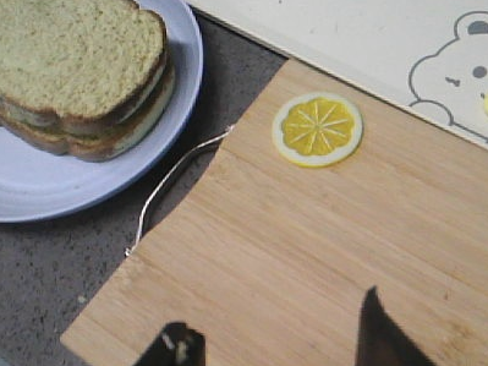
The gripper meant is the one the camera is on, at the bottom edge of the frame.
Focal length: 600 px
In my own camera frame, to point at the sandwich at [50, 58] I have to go up.
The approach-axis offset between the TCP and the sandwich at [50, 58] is 29.9cm.
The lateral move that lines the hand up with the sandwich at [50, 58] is 14.4cm left.
